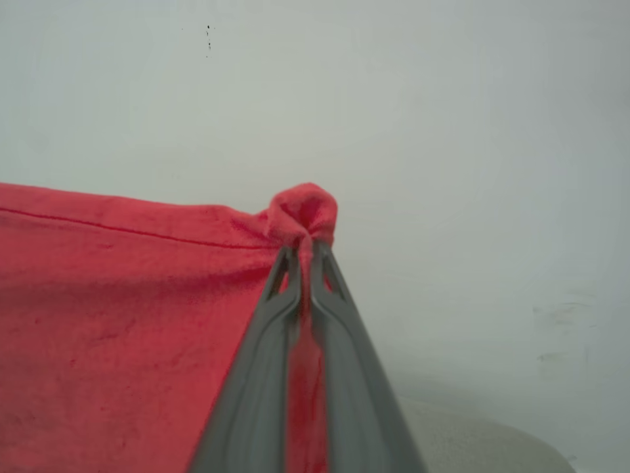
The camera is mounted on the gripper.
- Guess how far pixel (598, 223) is from the lens.
- approx. 48.1 cm
- Tell me whether pixel (481, 75) is closer to the camera than pixel (147, 24).
- yes
- I need the actual distance from the pale wall at (472, 131) to pixel (481, 75), not the on-screen one.
- approx. 7.5 cm
- How much distance separates the camera from the pale wall at (472, 131)?
- approx. 47.7 cm
- Taking depth into account, what's the distance between pixel (404, 104) and pixel (569, 69)?
- approx. 21.3 cm
- Estimate the camera's range to pixel (65, 108).
- approx. 63.3 cm
- Give the depth of pixel (404, 104) relative to the camera.
- approx. 48.5 cm
